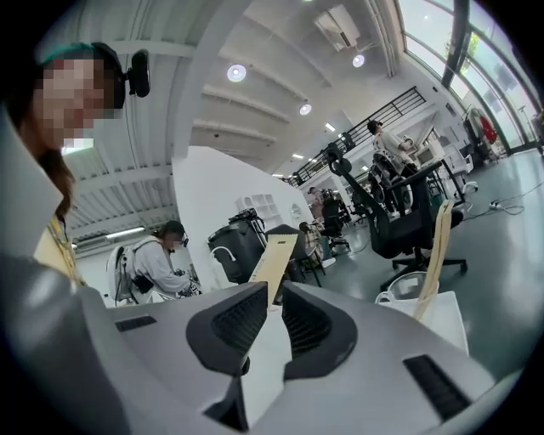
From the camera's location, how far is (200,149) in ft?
8.87

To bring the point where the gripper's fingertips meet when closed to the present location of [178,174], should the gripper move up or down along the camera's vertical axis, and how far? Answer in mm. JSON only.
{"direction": "up", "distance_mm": 689}

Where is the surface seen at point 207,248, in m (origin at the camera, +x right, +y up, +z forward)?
(-0.886, -0.408, 1.608)

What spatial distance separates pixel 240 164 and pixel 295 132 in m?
4.15

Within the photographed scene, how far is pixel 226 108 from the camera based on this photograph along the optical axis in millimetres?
4019

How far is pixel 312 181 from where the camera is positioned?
19.261 feet

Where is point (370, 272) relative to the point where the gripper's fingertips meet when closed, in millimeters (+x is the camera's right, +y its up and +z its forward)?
(1032, -517, 1003)

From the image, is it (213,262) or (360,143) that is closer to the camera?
(213,262)

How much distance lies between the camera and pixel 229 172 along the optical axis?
3.08 meters

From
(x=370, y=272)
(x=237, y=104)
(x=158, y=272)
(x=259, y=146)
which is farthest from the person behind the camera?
(x=259, y=146)

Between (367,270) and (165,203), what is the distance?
14.367ft

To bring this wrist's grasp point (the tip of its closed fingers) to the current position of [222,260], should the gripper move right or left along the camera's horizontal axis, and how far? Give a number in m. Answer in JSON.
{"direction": "left", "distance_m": 0.570}

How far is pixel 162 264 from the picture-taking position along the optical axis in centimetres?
74.9

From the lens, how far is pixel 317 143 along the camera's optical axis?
18.595 ft

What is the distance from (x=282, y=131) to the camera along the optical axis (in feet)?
19.67

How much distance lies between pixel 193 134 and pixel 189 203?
4805mm

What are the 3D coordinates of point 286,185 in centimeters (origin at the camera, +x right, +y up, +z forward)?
(45.0, 115.2, 440.8)

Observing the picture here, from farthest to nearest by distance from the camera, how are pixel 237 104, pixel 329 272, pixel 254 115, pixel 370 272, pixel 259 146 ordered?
pixel 259 146 → pixel 254 115 → pixel 237 104 → pixel 329 272 → pixel 370 272

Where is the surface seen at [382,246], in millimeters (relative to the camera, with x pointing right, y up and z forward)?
(651, -169, 616)

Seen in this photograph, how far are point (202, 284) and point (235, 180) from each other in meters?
2.47

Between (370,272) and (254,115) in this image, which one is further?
(254,115)

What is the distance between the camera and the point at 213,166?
2806 mm

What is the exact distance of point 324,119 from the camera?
15.556 feet

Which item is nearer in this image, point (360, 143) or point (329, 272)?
point (329, 272)

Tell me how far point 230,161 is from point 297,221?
8.742 ft

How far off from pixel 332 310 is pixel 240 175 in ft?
11.75

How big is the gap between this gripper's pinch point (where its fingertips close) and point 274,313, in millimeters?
382
